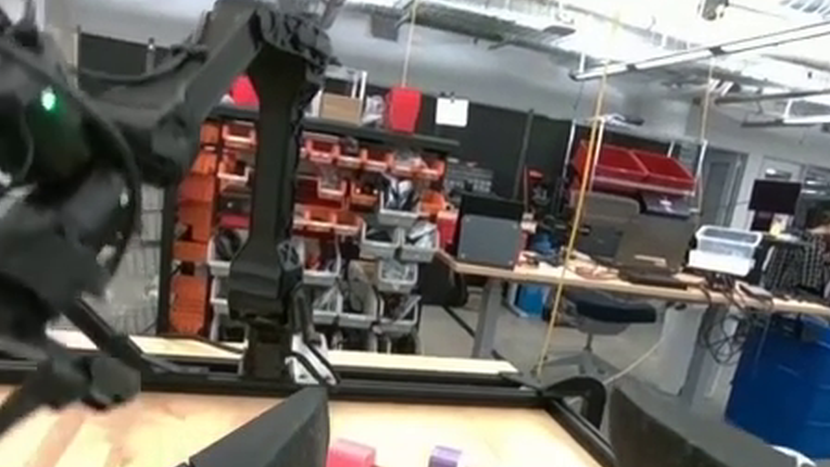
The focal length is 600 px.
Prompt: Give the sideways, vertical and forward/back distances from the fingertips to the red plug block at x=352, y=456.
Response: left 64 millimetres, then down 257 millimetres, then forward 356 millimetres

